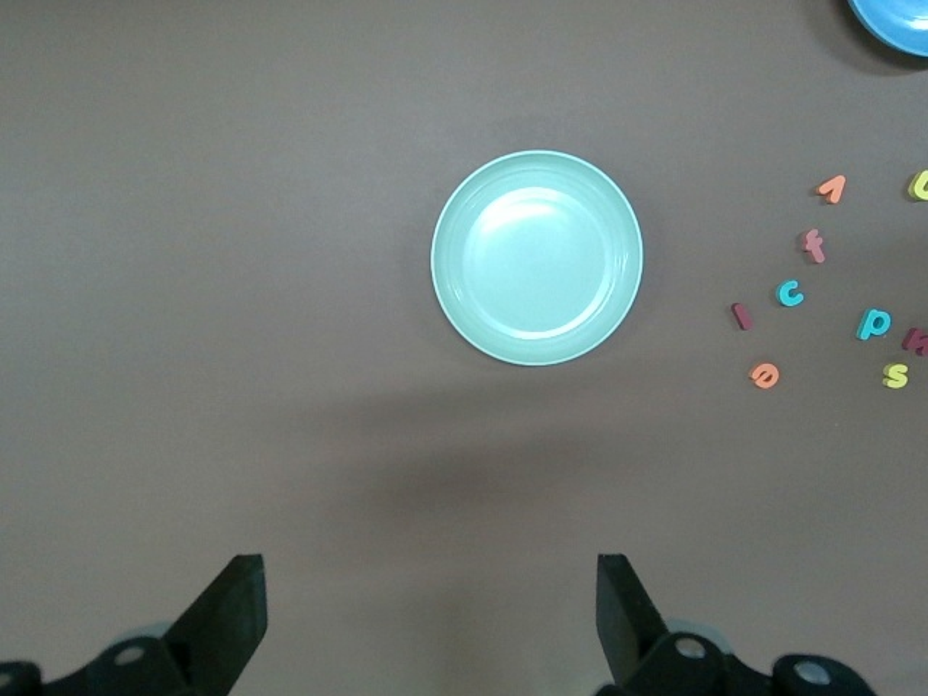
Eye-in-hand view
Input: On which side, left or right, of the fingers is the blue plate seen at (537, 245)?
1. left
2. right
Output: 2
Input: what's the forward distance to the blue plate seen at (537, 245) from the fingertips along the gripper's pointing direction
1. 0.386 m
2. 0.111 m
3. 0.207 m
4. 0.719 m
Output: 1
